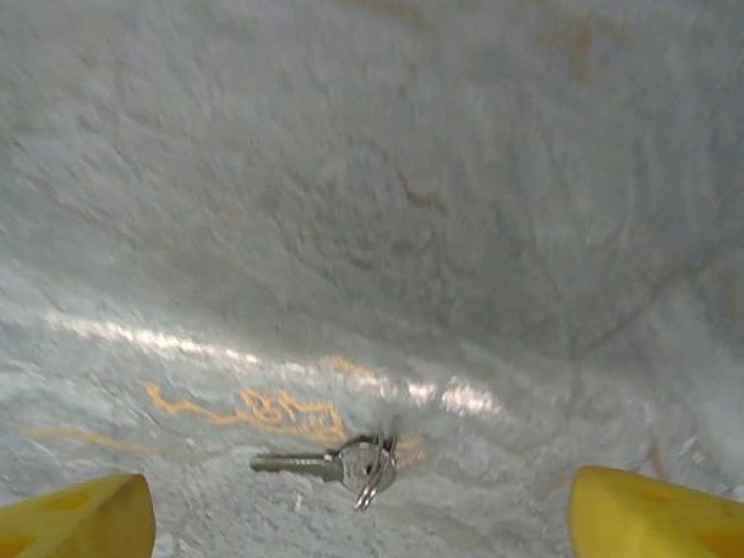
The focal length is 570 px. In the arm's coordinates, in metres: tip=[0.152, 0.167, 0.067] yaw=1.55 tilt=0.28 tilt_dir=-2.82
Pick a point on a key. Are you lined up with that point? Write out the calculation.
Key: pixel (361, 461)
Spot straight below the gripper: (382, 379)
Offset right in the image ≈ -0.006 m
Offset up in the image ≈ -0.023 m
Image right, in the arm's axes = (cos(yaw), sin(yaw)) = (cos(1.55), sin(1.55)) = (0.021, 1.000)
Image up, in the arm's axes = (-sin(yaw), cos(yaw)) = (-1.000, 0.021)
Move = offset right · image right + offset up · image up = -0.006 · (0.021, 1.000) + (-0.023) · (-1.000, 0.021) = (0.023, -0.006) m
New position = tip + move = (0.152, 0.167) + (0.023, -0.006) = (0.175, 0.161) m
Length of the move = √(0.023² + (-0.006)²) = 0.024 m
Lined up (within 0.02 m)? 0.024 ≥ 0.02, so no
